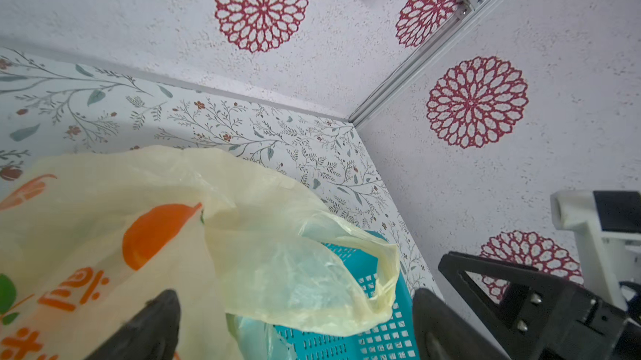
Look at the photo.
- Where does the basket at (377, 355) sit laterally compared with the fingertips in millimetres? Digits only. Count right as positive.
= +112
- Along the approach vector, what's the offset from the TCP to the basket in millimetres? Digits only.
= 134
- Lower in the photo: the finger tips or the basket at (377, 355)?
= the basket at (377, 355)
